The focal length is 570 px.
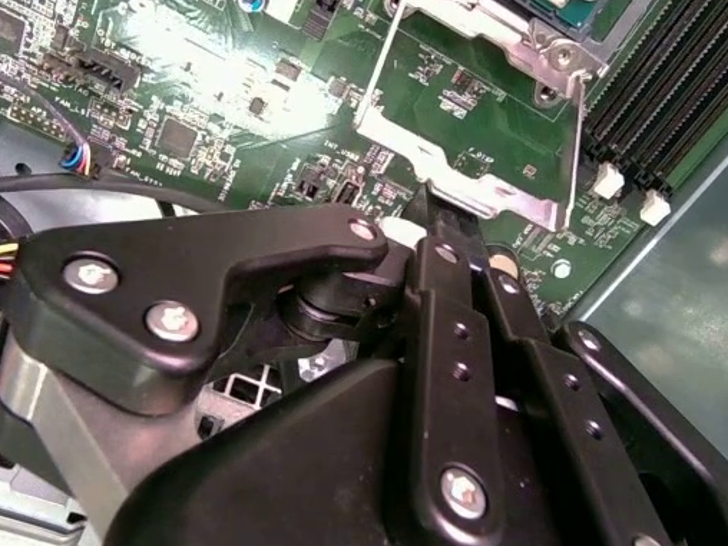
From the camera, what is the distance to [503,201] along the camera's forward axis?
0.160m

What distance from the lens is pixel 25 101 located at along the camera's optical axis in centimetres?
18.9

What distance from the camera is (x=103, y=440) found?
6.8 centimetres

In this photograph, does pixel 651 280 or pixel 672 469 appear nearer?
pixel 672 469

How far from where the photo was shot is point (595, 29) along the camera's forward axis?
0.167 meters

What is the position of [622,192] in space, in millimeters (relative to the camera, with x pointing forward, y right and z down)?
(181, 85, -26)

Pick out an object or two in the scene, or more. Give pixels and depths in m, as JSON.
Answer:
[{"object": "cpu cover", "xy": [490, 39], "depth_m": 0.169}]

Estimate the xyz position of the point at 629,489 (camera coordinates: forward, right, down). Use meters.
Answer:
(0.075, 0.036, 0.029)

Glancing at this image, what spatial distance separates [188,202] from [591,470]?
0.161 m

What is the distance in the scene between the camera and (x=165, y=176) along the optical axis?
0.662 feet

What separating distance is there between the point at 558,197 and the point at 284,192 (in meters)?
0.098

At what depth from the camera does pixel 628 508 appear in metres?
0.072

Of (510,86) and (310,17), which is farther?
(510,86)

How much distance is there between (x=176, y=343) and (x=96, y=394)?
0.012m

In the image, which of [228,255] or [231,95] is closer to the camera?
[228,255]

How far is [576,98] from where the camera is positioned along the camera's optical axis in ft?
0.584

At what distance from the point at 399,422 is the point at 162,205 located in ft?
0.525

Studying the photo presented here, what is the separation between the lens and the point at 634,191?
0.178 m
